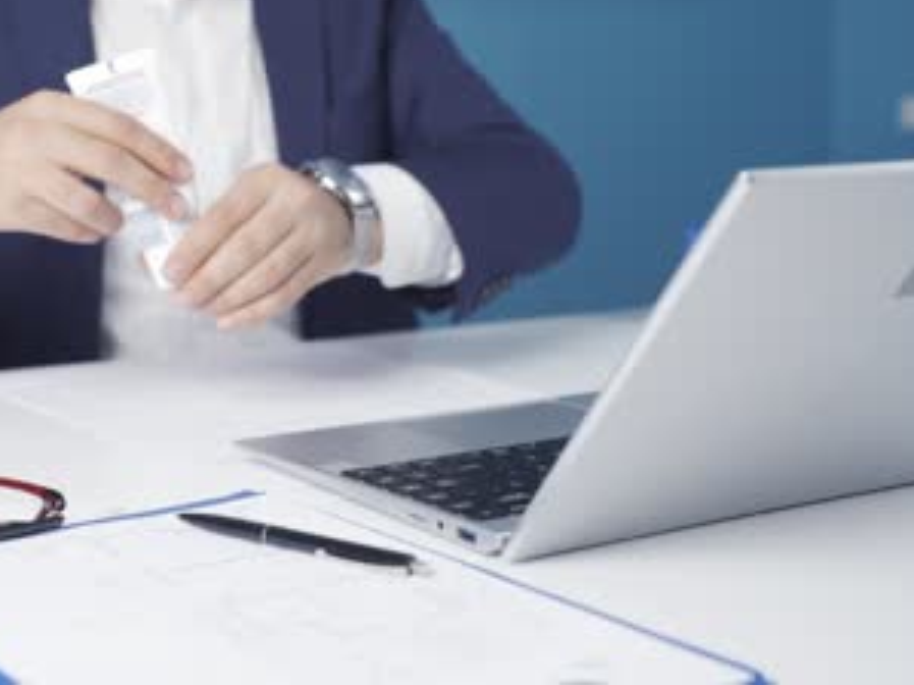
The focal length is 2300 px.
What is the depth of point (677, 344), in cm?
92.6
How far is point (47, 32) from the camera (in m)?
1.631
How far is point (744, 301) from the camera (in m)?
0.928
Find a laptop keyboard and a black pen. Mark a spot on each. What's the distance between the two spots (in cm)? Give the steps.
Laptop keyboard: at (469, 478), depth: about 108.9 cm
Black pen: at (301, 539), depth: about 100.3 cm
Difference across the image: about 8.4 cm
Depth difference = 108.9 - 100.3 = 8.6 cm
Straight-line distance = sqrt(difference across the image^2 + depth difference^2) = sqrt(8.4^2 + 8.6^2) = 12.0 cm
